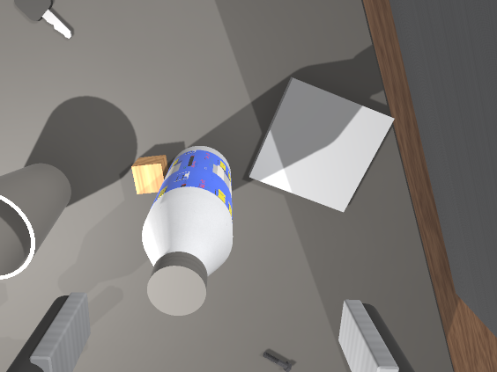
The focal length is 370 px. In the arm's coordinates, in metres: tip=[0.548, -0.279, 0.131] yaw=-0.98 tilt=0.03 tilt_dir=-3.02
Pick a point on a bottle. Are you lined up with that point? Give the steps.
Bottle: at (189, 229)
Going straight down, the gripper lands at: (222, 151)
Offset right in the picture ~ -0.017 m
Offset up in the picture ~ -0.005 m
Picture right, in the arm's axes = (cos(yaw), sin(yaw)) = (cos(-0.98), sin(-0.98)) = (0.557, -0.830)
Picture up, in the arm's axes = (-sin(yaw), cos(yaw)) = (0.830, 0.557)
Move = offset right * picture right + offset up * picture up = -0.017 * (0.557, -0.830) + (-0.005) * (0.830, 0.557) = (-0.014, 0.011) m
Goal = tip + move = (0.548, -0.279) + (-0.014, 0.011) = (0.534, -0.268) m
Distance to move = sqrt((-0.014)**2 + 0.011**2) = 0.018 m
Lined up (within 0.02 m)? 0.018 < 0.02, so yes
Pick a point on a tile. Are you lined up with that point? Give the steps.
Tile: at (319, 145)
Going straight down, the gripper lands at: (222, 151)
Offset right in the picture ~ 0.087 m
Offset up in the picture ~ 0.011 m
Picture right, in the arm's axes = (cos(yaw), sin(yaw)) = (cos(-0.98), sin(-0.98)) = (0.557, -0.830)
Picture up, in the arm's axes = (-sin(yaw), cos(yaw)) = (0.830, 0.557)
Move = offset right * picture right + offset up * picture up = 0.087 * (0.557, -0.830) + 0.011 * (0.830, 0.557) = (0.058, -0.066) m
Goal = tip + move = (0.548, -0.279) + (0.058, -0.066) = (0.606, -0.345) m
Distance to move = sqrt(0.058**2 + (-0.066)**2) = 0.088 m
Lined up (within 0.02 m)? 0.088 >= 0.02, so no
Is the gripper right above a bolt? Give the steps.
Bolt: at (278, 361)
Going straight down, the gripper lands at: (222, 151)
Offset right in the picture ~ 0.070 m
Offset up in the picture ~ -0.239 m
Picture right, in the arm's axes = (cos(yaw), sin(yaw)) = (cos(-0.98), sin(-0.98)) = (0.557, -0.830)
Picture up, in the arm's axes = (-sin(yaw), cos(yaw)) = (0.830, 0.557)
Move = offset right * picture right + offset up * picture up = 0.070 * (0.557, -0.830) + (-0.239) * (0.830, 0.557) = (-0.159, -0.191) m
Goal = tip + move = (0.548, -0.279) + (-0.159, -0.191) = (0.389, -0.470) m
Distance to move = sqrt((-0.159)**2 + (-0.191)**2) = 0.249 m
Lined up (within 0.02 m)? 0.249 >= 0.02, so no
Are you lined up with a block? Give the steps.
Block: at (150, 173)
Going straight down, the gripper lands at: (222, 151)
Offset right in the picture ~ -0.063 m
Offset up in the picture ~ -0.015 m
Picture right, in the arm's axes = (cos(yaw), sin(yaw)) = (cos(-0.98), sin(-0.98)) = (0.557, -0.830)
Picture up, in the arm's axes = (-sin(yaw), cos(yaw)) = (0.830, 0.557)
Move = offset right * picture right + offset up * picture up = -0.063 * (0.557, -0.830) + (-0.015) * (0.830, 0.557) = (-0.048, 0.044) m
Goal = tip + move = (0.548, -0.279) + (-0.048, 0.044) = (0.500, -0.235) m
Distance to move = sqrt((-0.048)**2 + 0.044**2) = 0.065 m
Lined up (within 0.02 m)? 0.065 >= 0.02, so no
